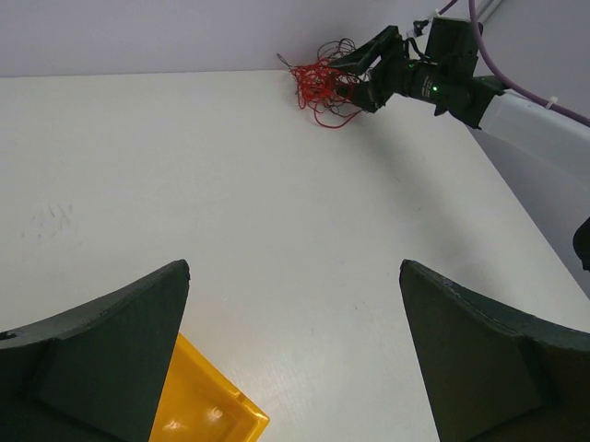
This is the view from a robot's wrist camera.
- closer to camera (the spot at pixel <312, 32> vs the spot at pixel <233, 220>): the spot at pixel <233, 220>
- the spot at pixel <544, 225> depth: 0.78 m
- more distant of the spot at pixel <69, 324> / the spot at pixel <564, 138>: the spot at pixel <564, 138>
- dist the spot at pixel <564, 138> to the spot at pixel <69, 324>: 0.52 m
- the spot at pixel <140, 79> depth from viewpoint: 0.57 m
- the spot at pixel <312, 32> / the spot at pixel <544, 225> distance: 0.63 m
